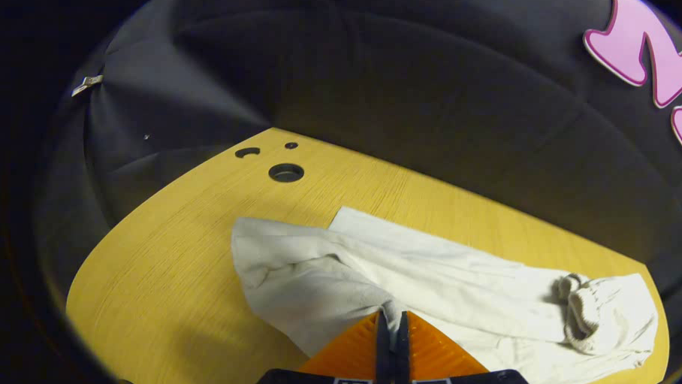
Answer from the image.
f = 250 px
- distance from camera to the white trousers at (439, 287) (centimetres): 19
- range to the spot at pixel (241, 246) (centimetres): 20
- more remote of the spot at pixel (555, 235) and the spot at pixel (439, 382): spot at pixel (555, 235)
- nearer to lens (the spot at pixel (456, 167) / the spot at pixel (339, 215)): spot at pixel (339, 215)
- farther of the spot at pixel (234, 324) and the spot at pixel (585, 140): spot at pixel (585, 140)
